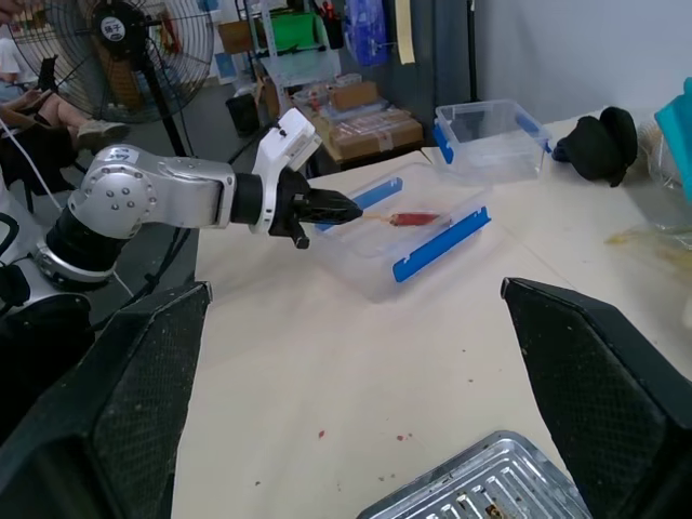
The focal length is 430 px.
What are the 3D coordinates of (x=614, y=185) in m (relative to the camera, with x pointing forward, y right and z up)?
(0.560, 0.366, 0.095)

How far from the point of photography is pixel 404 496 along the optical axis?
27.9 centimetres

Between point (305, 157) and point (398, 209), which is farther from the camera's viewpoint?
point (398, 209)

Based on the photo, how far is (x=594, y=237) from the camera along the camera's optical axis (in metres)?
0.480

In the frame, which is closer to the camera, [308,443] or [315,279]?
[308,443]

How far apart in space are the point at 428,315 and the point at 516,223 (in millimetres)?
197

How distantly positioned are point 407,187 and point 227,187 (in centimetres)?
33.1

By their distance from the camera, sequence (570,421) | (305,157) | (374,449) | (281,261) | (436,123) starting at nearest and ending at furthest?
(570,421), (374,449), (305,157), (281,261), (436,123)

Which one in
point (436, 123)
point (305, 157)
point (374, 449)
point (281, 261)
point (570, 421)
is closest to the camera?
point (570, 421)

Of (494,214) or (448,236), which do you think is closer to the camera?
(448,236)

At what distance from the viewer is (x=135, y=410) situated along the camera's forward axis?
2.52 inches

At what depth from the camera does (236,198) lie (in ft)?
1.303

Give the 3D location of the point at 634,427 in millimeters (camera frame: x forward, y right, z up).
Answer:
(61, 43, -25)

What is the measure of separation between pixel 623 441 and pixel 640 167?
649 millimetres

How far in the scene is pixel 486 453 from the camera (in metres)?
0.294

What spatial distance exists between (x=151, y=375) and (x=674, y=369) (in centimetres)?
8.0

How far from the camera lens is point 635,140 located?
0.540 m

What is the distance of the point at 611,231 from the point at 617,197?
0.084 meters

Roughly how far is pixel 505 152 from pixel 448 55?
0.575 metres

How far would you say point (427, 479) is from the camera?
0.286 meters

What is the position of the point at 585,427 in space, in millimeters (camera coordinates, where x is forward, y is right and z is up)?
(71, 42, -29)

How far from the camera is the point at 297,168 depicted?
42.0 centimetres

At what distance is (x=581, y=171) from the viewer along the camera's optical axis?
58.1 centimetres
